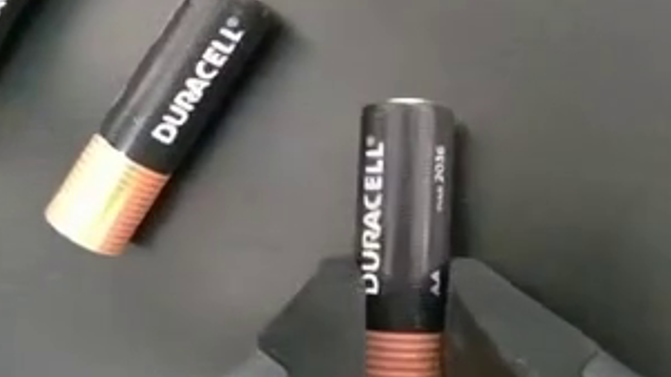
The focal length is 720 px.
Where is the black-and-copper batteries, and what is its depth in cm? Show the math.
Location: (159, 112)
Opposite edges: (124, 90), (196, 137)
Size in pixels = sqrt((196 - 124)^2 + (137 - 90)^2) = 86 px
Physical size: about 1.3 cm
Distance = focal length * physical size / size in pixels = 720 * 1.3 / 86 = 10.9 cm
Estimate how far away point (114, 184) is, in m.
0.104
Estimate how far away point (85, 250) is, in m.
0.116
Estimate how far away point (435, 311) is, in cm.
9.4
